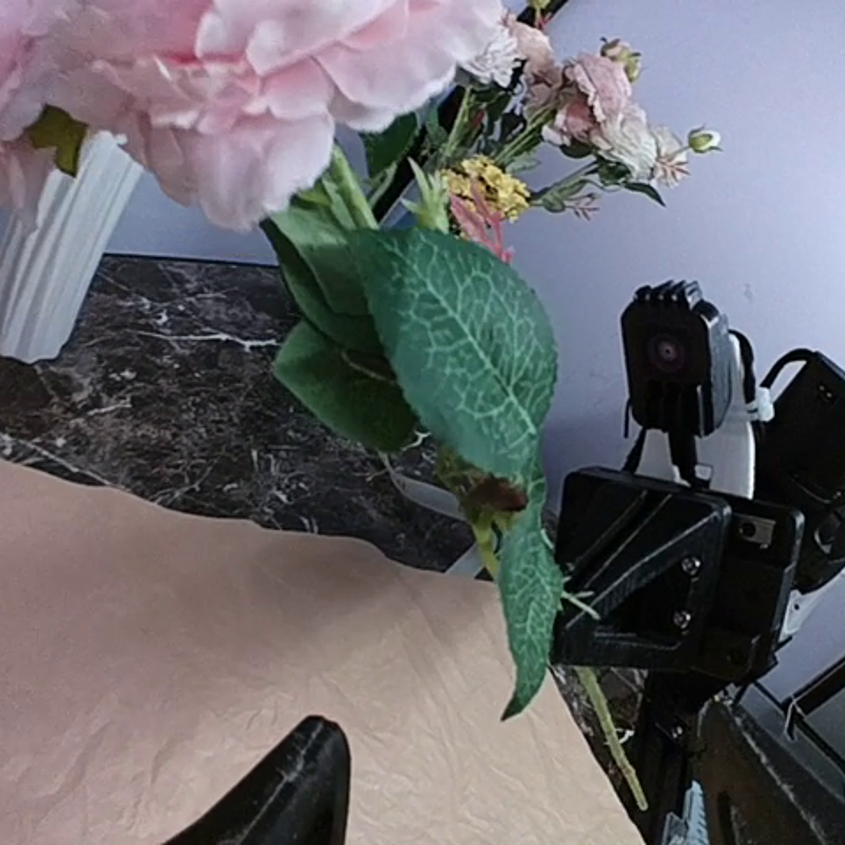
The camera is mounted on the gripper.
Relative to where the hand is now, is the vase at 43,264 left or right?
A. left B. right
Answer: A.
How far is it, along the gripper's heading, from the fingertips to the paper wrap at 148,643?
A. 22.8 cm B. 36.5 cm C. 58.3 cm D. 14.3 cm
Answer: D.
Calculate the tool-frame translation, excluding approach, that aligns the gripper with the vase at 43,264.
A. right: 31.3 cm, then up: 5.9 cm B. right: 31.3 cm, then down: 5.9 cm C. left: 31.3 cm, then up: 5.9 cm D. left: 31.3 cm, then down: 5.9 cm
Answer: C.
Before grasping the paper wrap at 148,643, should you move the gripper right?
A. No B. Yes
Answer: A.
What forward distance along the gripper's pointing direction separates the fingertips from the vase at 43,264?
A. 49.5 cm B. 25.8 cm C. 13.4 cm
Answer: B.
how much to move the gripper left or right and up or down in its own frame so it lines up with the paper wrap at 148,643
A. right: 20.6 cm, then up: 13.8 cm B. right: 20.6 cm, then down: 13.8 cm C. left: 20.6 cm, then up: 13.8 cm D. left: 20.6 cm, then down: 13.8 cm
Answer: D.
